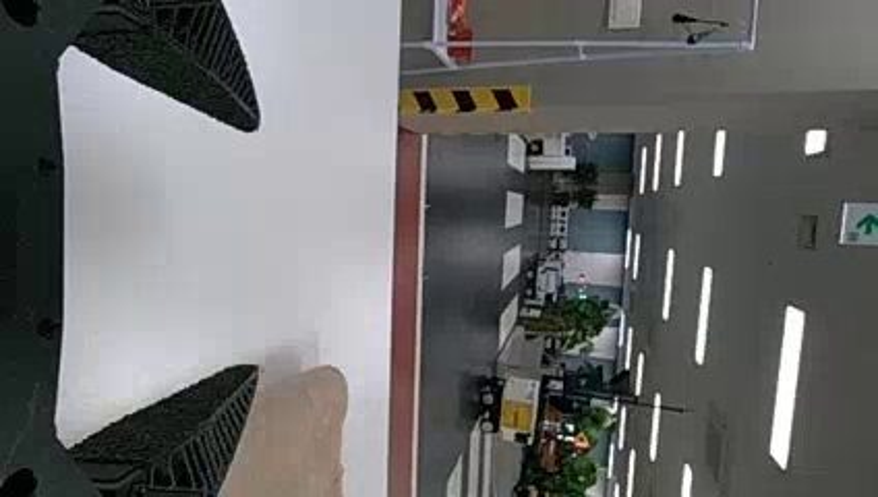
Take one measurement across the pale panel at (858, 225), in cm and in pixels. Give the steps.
True span ≈ 22.4 cm
Opposite edges: (858, 203), (858, 245)
Span in pixels = 245 - 203 = 42 px
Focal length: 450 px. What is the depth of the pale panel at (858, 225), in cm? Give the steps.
Distance = focal length · true span / span in pixels = 450 · 22.4 / 42 = 240.0 cm
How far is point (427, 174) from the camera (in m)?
3.301
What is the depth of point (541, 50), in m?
1.904
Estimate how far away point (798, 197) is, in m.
3.570
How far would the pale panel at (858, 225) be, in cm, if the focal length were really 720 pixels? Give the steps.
Distance = focal length · true span / span in pixels = 720 · 22.4 / 42 = 384.0 cm
